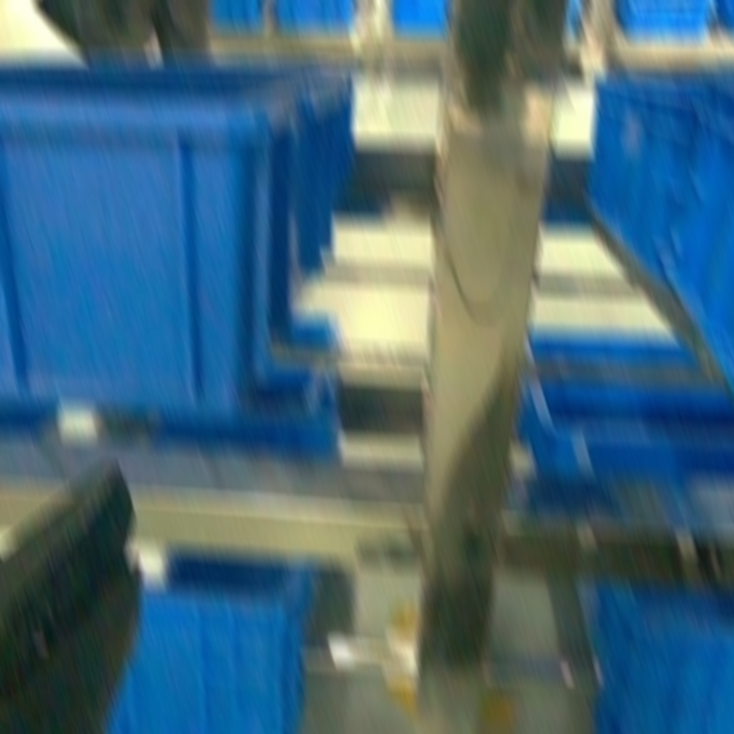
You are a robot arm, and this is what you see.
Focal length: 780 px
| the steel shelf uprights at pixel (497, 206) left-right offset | Right: 3.3 centimeters |
